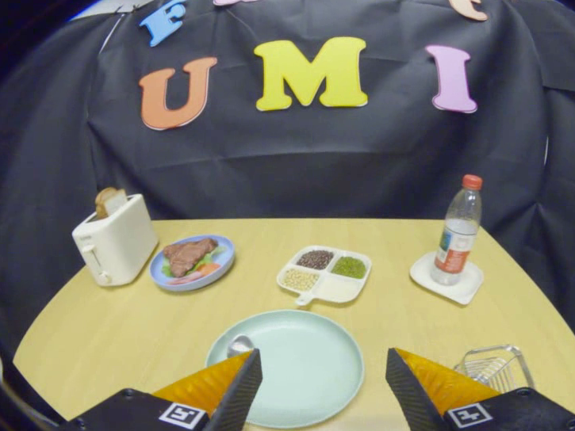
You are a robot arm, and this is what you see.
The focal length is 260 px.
(1) Camera distance of the white toaster at x=115, y=242, in millimeters? Just the number.
Solution: 444
(2) I'd like to know the distance between the white toaster at x=115, y=242 and the spot at x=176, y=238. [millimeters] Just the number.
Solution: 249
(3) Okay, how far behind the pale green plate at x=308, y=360 does the spot at x=435, y=77 sit, in millimeters? Just the number.
Solution: 348
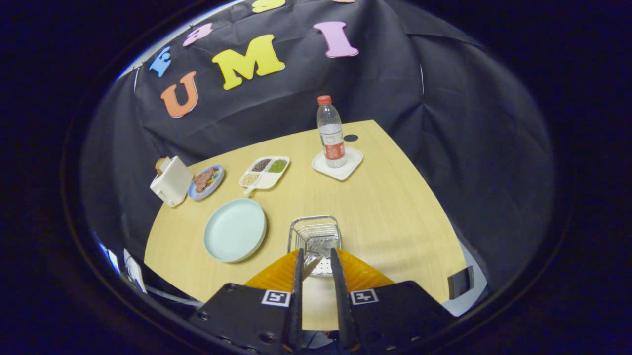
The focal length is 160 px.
(4) Camera distance of the spot at x=321, y=73, in millimeters? Just the number.
Solution: 615
(5) I'd like to know the distance between the round pale-green plate at x=235, y=230 and the bottle at x=331, y=132. [millimeters] Just the number.
Solution: 379
(6) Okay, how far behind the bottle at x=331, y=132 does the white coaster at x=337, y=165 sit, in millimeters? Just the number.
Solution: 79
